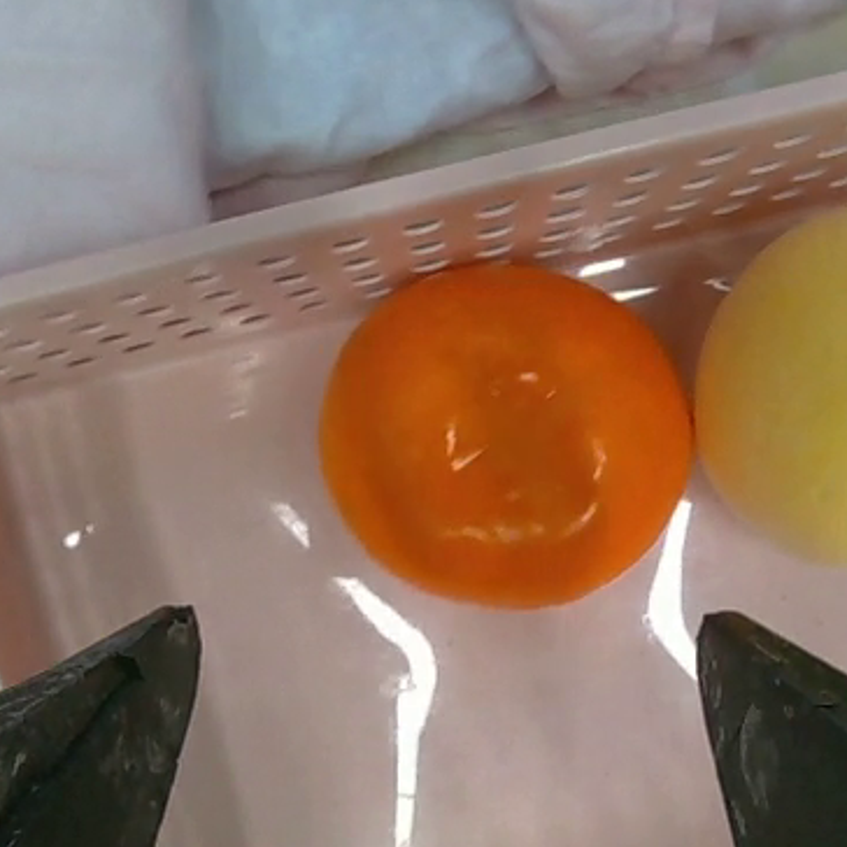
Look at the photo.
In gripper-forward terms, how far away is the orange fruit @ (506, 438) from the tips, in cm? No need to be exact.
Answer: Approx. 5 cm.
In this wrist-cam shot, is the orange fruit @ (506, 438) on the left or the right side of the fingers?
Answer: Pretty sure it's right.
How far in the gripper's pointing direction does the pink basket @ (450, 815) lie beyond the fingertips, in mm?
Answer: Close to 19 mm.
